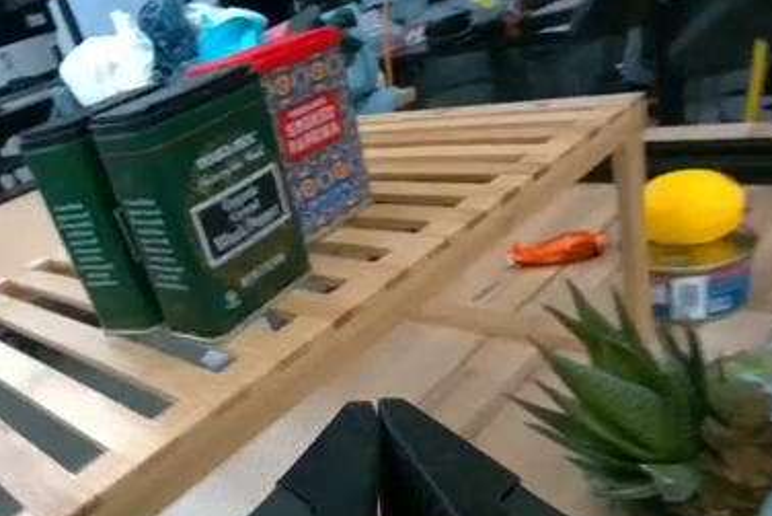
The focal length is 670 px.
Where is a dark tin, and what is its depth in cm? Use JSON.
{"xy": [191, 206], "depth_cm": 22.2}
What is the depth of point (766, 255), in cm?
51.0
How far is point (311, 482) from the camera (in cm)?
7.6
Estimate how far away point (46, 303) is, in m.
0.347
